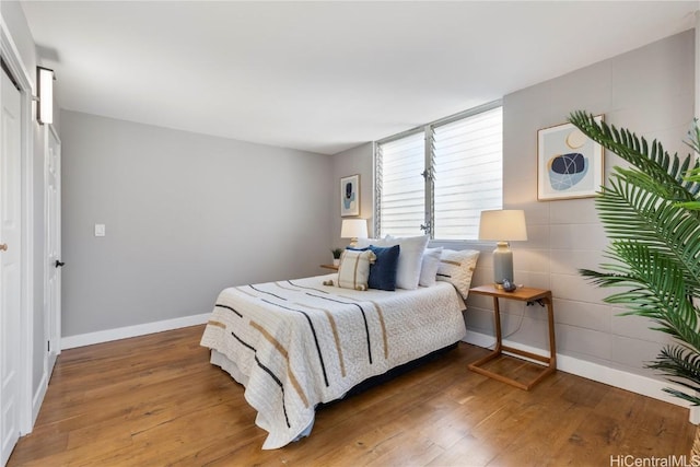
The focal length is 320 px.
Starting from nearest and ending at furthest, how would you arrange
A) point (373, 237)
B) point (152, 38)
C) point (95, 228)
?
point (152, 38) < point (95, 228) < point (373, 237)

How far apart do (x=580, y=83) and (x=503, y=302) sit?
1836 mm

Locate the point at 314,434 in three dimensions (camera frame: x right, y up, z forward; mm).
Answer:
(-193, -1093, 1737)

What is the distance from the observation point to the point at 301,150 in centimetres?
468

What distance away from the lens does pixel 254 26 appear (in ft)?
6.25

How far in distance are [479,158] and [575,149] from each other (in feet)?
2.77

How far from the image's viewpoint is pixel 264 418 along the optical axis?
1.79 m

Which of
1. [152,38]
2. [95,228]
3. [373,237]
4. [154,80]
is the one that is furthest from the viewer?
[373,237]

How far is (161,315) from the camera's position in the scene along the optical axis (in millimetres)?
3557

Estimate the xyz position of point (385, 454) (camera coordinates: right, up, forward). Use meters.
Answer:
(0.17, -1.09, 1.57)

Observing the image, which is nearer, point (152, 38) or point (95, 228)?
point (152, 38)

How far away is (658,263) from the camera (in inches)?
45.6

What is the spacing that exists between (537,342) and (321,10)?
2868 millimetres

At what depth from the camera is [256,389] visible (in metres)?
1.79

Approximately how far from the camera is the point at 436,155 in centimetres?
353

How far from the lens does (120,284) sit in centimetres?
333

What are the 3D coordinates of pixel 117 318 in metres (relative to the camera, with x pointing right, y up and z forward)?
(-2.40, -0.88, 3.31)

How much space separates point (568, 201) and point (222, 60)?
9.04ft

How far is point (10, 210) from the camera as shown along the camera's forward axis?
61.6 inches

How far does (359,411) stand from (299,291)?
1021 millimetres

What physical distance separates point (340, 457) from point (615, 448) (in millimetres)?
1364

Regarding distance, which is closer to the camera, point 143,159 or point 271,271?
point 143,159
